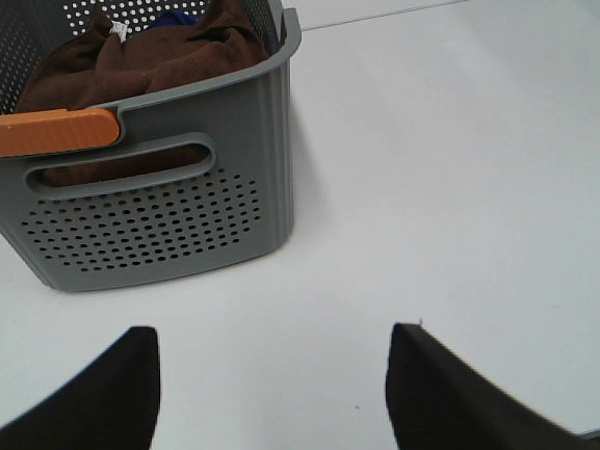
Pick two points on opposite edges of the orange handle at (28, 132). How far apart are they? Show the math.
Actual size ≈ 2.5 cm
Opposite edges: (27, 113), (31, 155)
Size in pixels = √((31 − 27)² + (155 − 113)²) = 42 px
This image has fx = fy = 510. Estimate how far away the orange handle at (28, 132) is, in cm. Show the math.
Depth = focal length × actual size / size in pixels = 510 × 2.5 / 42 = 30.4 cm
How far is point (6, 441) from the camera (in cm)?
7.2
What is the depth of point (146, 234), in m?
0.393
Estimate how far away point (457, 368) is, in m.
0.095
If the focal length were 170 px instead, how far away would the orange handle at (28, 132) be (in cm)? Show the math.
Depth = focal length × actual size / size in pixels = 170 × 2.5 / 42 = 10.1 cm
